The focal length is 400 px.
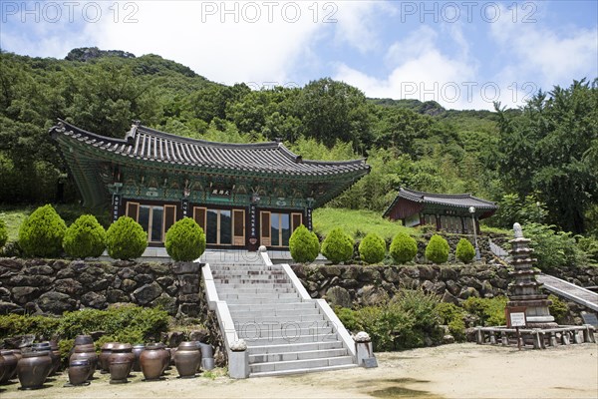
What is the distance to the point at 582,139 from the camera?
30.8 m

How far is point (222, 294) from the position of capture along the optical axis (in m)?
11.4

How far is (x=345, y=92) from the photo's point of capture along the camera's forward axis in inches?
2298

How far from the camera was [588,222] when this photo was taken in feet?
105

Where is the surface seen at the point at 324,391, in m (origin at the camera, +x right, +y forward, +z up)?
(0.41, 6.43, -3.06)

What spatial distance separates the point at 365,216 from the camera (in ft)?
114

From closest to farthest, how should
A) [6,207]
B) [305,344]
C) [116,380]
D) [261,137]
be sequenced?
[116,380]
[305,344]
[6,207]
[261,137]

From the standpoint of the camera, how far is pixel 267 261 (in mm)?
14617

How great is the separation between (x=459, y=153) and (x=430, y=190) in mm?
18509

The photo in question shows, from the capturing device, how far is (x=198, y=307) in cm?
1187

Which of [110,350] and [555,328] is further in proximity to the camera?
[555,328]

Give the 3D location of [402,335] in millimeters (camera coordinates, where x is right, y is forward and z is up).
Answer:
(2955, 11539, -3898)

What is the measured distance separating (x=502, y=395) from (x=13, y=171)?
31.1 m

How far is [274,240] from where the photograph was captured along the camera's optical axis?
18.3 meters

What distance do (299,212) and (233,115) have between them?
120 feet

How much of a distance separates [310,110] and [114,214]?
41.5 meters

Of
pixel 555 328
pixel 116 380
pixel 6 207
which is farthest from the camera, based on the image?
pixel 6 207

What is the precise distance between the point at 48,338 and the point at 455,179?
44.8 metres

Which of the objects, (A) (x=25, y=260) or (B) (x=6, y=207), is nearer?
(A) (x=25, y=260)

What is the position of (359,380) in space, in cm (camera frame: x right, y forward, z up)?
(110, 735, -330)

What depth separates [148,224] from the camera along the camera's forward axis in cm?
1645

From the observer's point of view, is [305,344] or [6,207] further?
[6,207]

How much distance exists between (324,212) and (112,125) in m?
17.8
